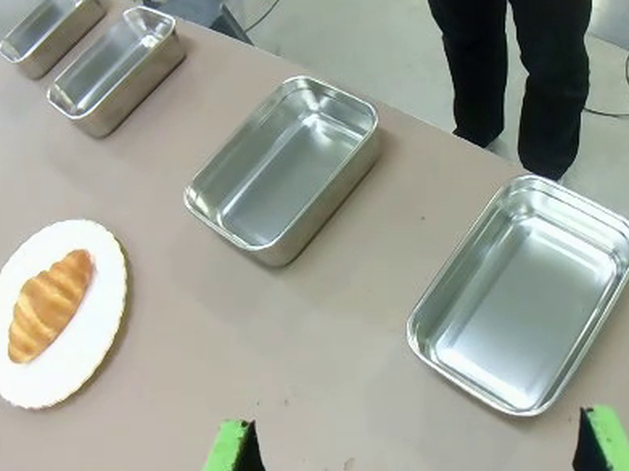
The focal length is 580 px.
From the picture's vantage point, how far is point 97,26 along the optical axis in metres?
0.870

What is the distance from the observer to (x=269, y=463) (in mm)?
458

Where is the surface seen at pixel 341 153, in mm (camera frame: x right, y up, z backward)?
(27, 84, -590)

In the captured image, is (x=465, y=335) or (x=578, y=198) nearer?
(x=578, y=198)

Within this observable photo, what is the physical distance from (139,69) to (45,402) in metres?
0.408

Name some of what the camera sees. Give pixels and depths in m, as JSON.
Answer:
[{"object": "bread", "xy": [47, 303], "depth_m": 0.579}, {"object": "pan", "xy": [525, 293], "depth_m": 0.460}]

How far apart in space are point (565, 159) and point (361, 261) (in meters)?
1.022

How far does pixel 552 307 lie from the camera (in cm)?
44.8

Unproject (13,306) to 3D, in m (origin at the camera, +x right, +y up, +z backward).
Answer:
(-0.358, -0.078, -0.623)

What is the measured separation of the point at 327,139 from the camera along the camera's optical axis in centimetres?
60.4

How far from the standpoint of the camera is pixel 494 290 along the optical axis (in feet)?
1.537

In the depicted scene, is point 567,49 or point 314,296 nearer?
point 314,296

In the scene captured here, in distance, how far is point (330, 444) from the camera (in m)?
0.452

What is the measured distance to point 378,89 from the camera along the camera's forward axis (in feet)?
5.864

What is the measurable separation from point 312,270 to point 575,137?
1.015 meters

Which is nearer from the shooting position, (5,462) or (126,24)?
(5,462)

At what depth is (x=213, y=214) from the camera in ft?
1.901

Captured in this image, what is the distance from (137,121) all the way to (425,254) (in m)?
0.420
